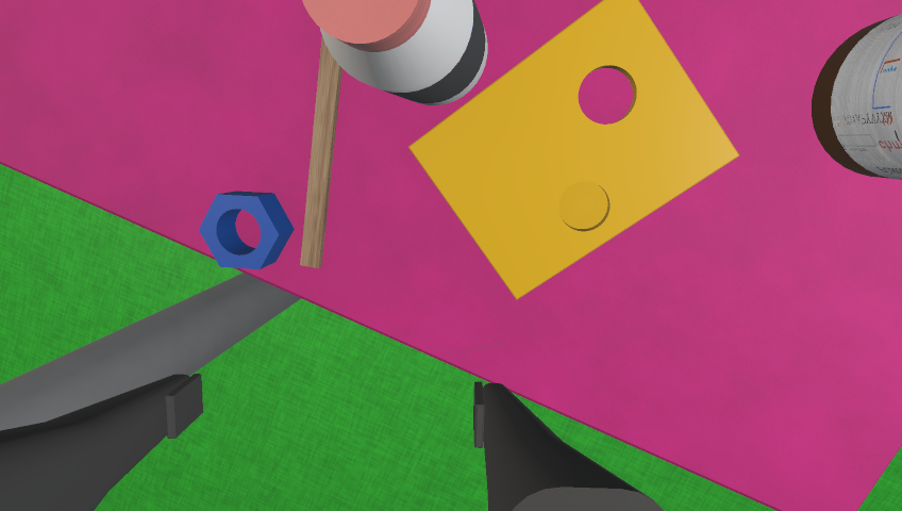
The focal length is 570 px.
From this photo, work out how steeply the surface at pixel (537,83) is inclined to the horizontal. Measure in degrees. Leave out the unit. 0
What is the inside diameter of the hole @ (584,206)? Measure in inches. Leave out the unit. 0.8
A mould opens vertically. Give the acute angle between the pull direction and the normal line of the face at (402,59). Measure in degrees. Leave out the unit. 66
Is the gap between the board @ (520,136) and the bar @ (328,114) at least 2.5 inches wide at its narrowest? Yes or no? no
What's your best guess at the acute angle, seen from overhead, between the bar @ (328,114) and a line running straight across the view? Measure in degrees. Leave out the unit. 81
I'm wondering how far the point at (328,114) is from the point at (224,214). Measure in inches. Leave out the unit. 2.5
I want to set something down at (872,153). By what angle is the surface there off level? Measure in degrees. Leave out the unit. 90
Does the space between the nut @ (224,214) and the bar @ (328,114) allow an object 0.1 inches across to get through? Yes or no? yes
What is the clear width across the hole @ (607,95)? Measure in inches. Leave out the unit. 0.9
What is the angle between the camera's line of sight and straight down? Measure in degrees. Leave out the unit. 13
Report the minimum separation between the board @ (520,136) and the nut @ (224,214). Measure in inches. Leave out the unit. 2.6
